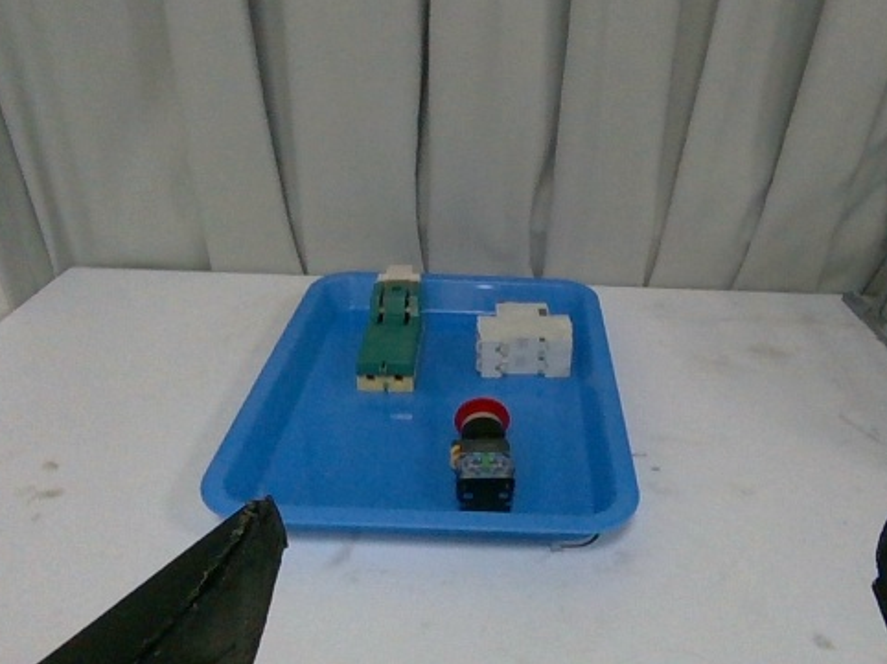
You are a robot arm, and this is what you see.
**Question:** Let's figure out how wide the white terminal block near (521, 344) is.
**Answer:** 2.9 inches

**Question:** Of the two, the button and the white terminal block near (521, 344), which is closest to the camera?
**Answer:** the button

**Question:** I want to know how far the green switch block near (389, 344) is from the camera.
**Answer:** 22.7 inches

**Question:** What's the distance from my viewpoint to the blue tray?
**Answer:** 19.9 inches

